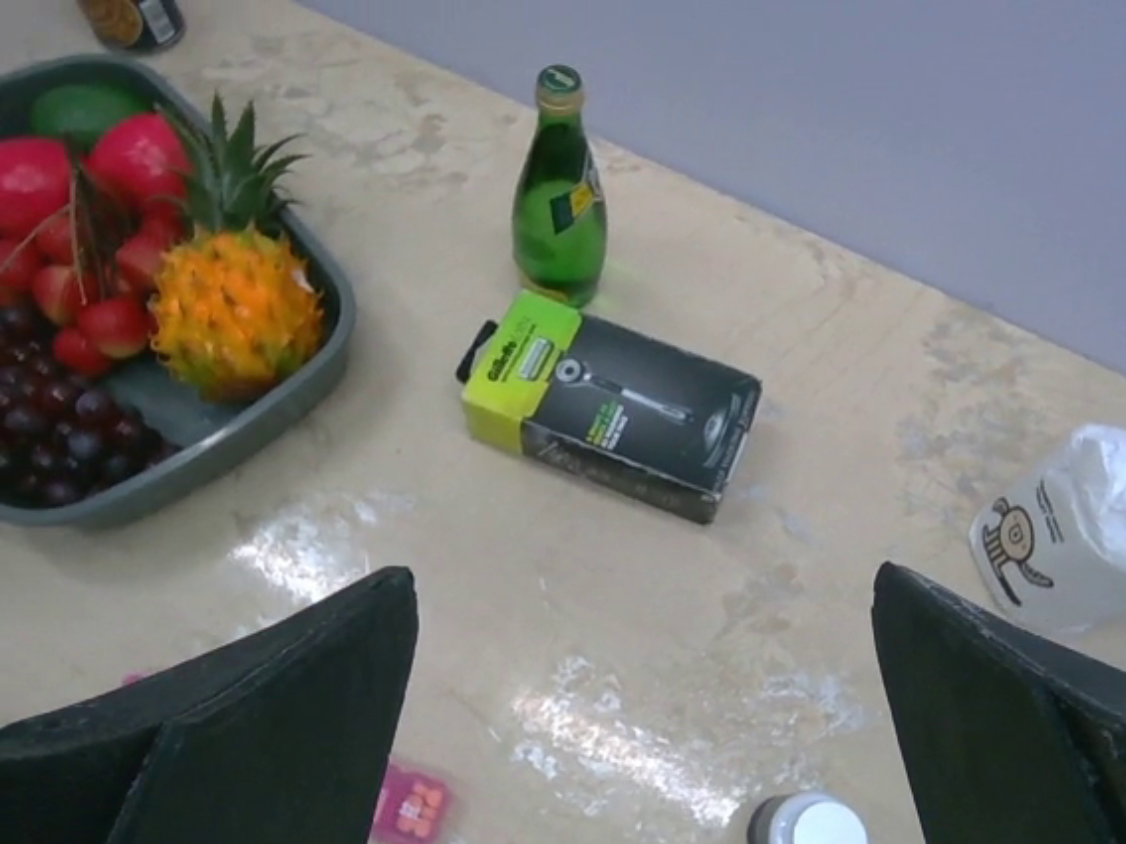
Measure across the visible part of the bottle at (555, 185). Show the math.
Physical size ≈ 5.3 cm
Opposite edges: (519, 185), (598, 185)
Apparent size = 598 − 519 = 79 px
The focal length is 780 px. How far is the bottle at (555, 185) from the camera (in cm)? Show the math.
Depth = focal length × physical size / apparent size = 780 × 5.3 / 79 = 52.3 cm
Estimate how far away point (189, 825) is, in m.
0.075
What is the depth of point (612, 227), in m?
0.646
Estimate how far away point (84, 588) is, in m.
0.485
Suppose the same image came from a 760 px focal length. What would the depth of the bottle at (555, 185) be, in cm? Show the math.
Depth = focal length × physical size / apparent size = 760 × 5.3 / 79 = 51.0 cm
